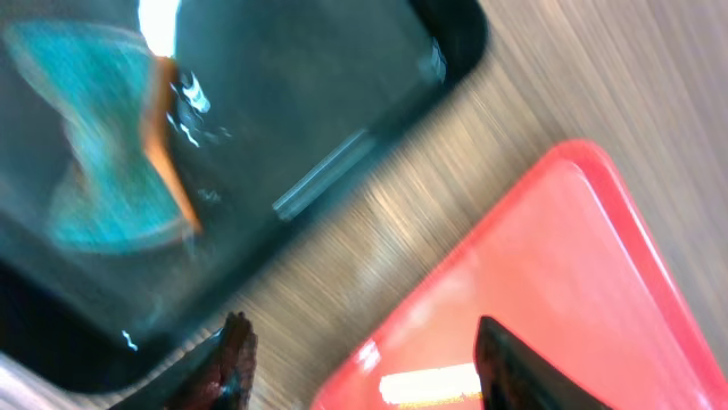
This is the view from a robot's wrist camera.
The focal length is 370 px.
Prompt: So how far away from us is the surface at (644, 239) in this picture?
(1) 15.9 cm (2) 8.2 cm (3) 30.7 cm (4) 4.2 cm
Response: (3) 30.7 cm

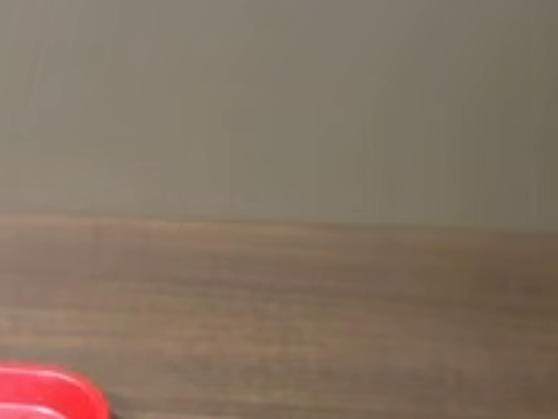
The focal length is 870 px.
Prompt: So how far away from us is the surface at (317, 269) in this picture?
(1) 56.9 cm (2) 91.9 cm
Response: (1) 56.9 cm

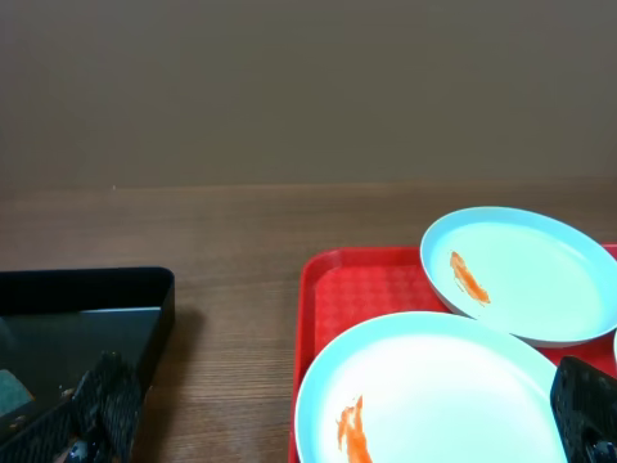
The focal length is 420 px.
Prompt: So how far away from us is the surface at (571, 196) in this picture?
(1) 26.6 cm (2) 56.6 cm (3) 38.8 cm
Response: (2) 56.6 cm

